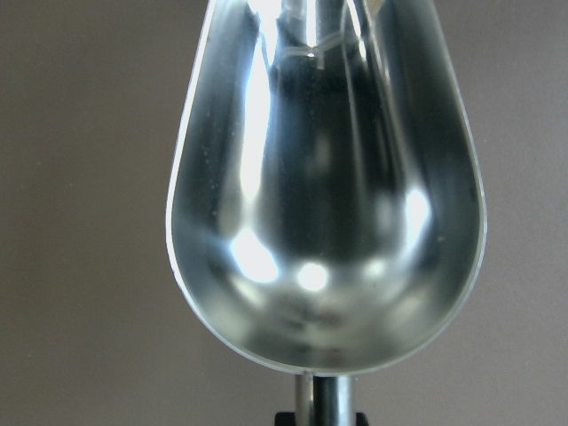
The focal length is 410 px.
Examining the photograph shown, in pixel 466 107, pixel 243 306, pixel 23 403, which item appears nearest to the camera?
pixel 243 306

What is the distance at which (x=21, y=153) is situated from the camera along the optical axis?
22.6cm

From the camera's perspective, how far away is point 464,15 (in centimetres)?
21.3

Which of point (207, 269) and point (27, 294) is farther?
point (27, 294)

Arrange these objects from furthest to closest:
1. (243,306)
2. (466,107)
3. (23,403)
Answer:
(23,403) > (466,107) > (243,306)

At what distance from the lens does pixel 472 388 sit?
0.23 meters

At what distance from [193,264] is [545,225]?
0.19 meters

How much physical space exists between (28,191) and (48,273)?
4.7 cm

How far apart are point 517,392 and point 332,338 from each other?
0.16 m

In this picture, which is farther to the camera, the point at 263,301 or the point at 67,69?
the point at 67,69

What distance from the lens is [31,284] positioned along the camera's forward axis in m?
0.23

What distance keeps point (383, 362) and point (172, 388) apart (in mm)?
153

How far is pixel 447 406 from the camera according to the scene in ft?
0.76

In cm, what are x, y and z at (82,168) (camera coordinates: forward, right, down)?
(22.6, -11.2, -2.4)

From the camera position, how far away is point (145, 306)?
0.758 ft

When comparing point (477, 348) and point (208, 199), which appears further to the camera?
point (477, 348)

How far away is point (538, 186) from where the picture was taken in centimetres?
21.9

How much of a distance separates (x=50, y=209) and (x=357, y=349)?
0.19 m

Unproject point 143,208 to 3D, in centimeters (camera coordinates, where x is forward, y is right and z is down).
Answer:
(22.7, -7.8, -0.2)

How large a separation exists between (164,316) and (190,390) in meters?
0.04

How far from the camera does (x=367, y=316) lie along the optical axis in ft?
0.45

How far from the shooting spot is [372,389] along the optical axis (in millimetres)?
230

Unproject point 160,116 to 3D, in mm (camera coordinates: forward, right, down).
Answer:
(222, -68, -51)
